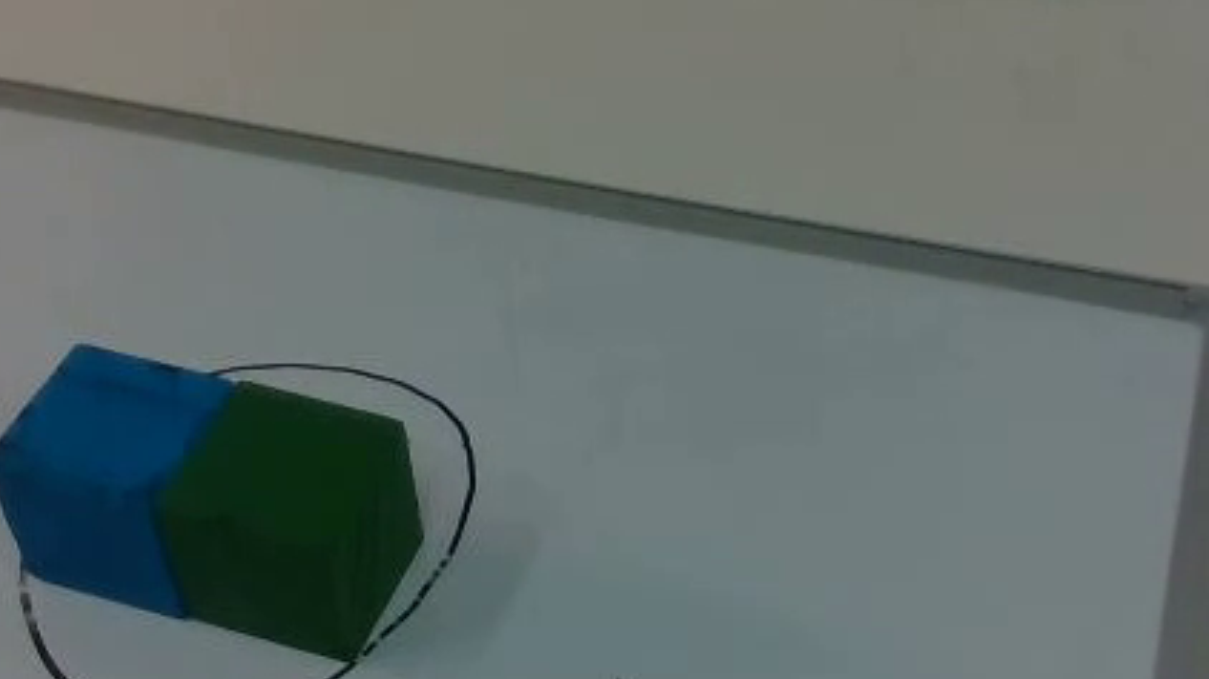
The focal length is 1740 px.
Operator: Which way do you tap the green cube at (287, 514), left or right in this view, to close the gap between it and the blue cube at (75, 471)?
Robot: Left
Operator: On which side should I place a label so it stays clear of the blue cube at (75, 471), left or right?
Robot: Right
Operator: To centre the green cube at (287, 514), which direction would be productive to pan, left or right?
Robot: Left
